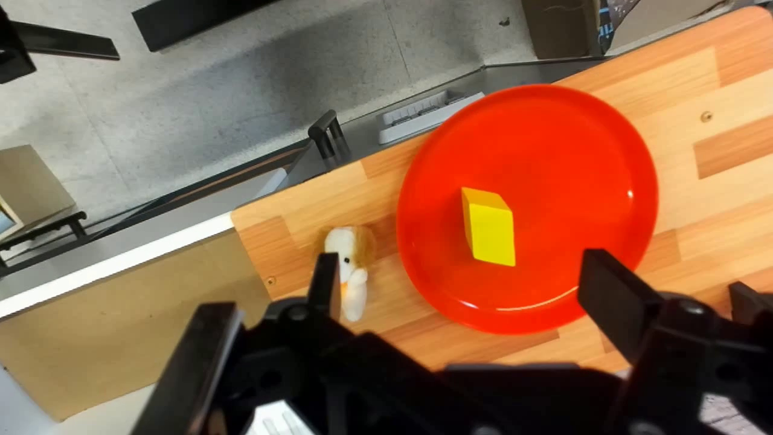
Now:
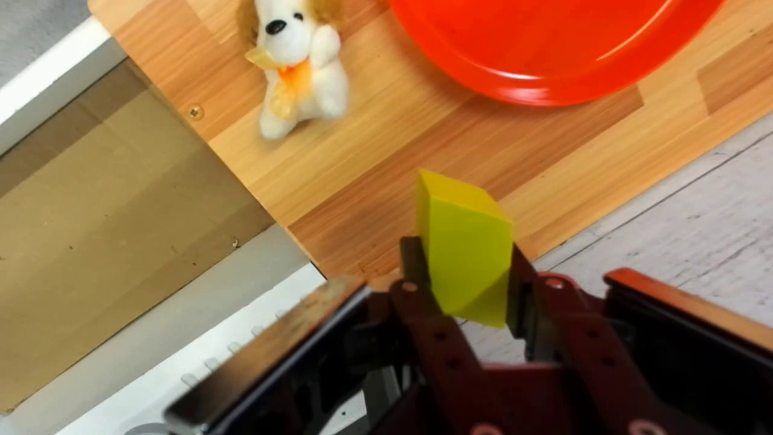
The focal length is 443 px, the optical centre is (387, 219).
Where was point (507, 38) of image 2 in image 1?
[473, 282]
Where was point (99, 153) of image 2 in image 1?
[193, 262]
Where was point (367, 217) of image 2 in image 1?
hidden
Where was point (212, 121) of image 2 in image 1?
[279, 287]
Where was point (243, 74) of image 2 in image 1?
[305, 267]
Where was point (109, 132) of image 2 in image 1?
[204, 251]
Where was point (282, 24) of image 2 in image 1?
[337, 266]
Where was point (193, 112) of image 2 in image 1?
[270, 282]
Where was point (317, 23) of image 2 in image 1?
[356, 267]
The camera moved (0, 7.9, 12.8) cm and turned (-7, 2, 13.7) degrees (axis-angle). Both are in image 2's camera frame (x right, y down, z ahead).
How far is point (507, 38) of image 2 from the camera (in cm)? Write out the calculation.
Match in image 1: (473, 282)
Lens distortion: small
With the camera's turn undone = (473, 282) rotated by (7, -2, -13.7) degrees = (463, 208)
Disparity in y = 208 − 38 = 170 px
Pixels from centre = 208 − 219 = -11 px
Depth = (focal length × move down − pixels from centre × move ahead) ÷ disparity = (443 × 7.9 − (-11) × 12.8) ÷ 170 = (3499.7 − (-140.8)) ÷ 170 = 3640.5 ÷ 170 = 21.4 cm
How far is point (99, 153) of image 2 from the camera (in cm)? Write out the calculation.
Match in image 1: (193, 262)
Lens distortion: small
With the camera's turn undone = (193, 262) rotated by (7, -2, -13.7) degrees = (186, 255)
Disparity in y = 255 − 153 = 102 px
Pixels from centre = 255 − 219 = 36 px
Depth = (focal length × move down − pixels from centre × move ahead) ÷ disparity = (443 × 7.9 − 36 × 12.8) ÷ 102 = (3499.7 − 460.8) ÷ 102 = 3038.9 ÷ 102 = 29.8 cm
